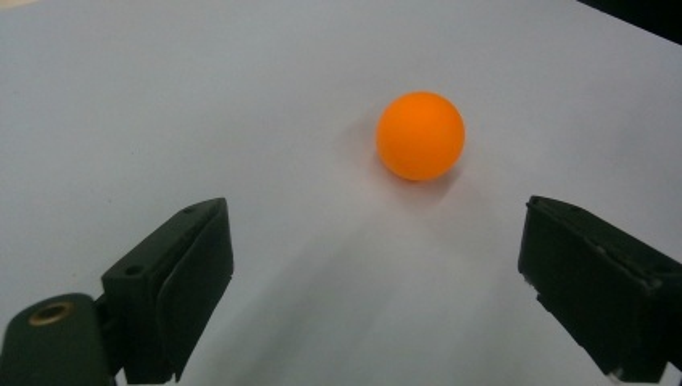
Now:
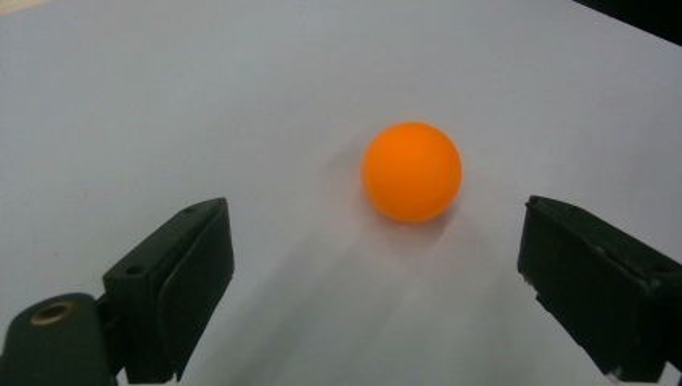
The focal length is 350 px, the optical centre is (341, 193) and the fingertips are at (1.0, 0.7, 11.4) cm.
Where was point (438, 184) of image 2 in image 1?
[445, 145]
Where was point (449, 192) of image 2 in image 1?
[455, 152]
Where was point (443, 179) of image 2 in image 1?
[449, 140]
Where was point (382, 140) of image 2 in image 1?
[395, 107]
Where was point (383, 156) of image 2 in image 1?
[396, 122]
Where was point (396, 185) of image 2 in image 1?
[408, 146]
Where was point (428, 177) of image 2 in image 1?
[437, 138]
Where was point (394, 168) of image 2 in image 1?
[407, 130]
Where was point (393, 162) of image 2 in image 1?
[406, 125]
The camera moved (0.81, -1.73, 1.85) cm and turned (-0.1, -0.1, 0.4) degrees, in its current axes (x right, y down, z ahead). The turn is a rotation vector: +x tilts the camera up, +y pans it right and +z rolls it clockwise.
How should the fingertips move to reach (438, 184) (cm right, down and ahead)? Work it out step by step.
In image 1: (445, 145)
Lens distortion: small
Corrected for the turn = (445, 145) rotated by (0.1, 0.1, -0.4) degrees = (445, 144)
Disparity in y = 144 - 184 = -40 px
Pixels from centre = 144 - 193 = -49 px
Depth = (focal length * move down - pixels from centre * move ahead) / disparity = (350 * (-1.73) - (-49) * 1.85) / (-40) = (-605.5 - (-90.65)) / (-40) = -514.85 / (-40) = 12.9 cm
Right of the camera = (x - centre x) * depth / focal length = (438 - 341) * 12.9 / 350 = 3.6 cm
Down from the camera = (y - centre y) * depth / focal length = (184 - 193) * 12.9 / 350 = -0.3 cm
Offset = (right, down, depth) - fingertips = (3.6, -0.3, 12.9) - (1.0, 0.7, 11.4) = (2.6, -1.0, 1.5) cm
Is that point where the fingertips would close? no
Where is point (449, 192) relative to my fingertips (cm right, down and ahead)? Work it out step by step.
In image 1: (455, 152)
Lens distortion: small
Corrected for the turn = (455, 152) rotated by (0.1, 0.1, -0.4) degrees = (455, 151)
Disparity in y = 151 - 192 = -41 px
Pixels from centre = 151 - 193 = -42 px
Depth = (focal length * move down - pixels from centre * move ahead) / disparity = (350 * (-1.73) - (-42) * 1.85) / (-41) = (-605.5 - (-77.7)) / (-41) = -527.8 / (-41) = 12.9 cm
Right of the camera = (x - centre x) * depth / focal length = (449 - 341) * 12.9 / 350 = 4.0 cm
Down from the camera = (y - centre y) * depth / focal length = (192 - 193) * 12.9 / 350 = 0.0 cm
Offset = (right, down, depth) - fingertips = (4.0, 0.0, 12.9) - (1.0, 0.7, 11.4) = (3.0, -0.7, 1.5) cm
Is that point where the fingertips would close? no
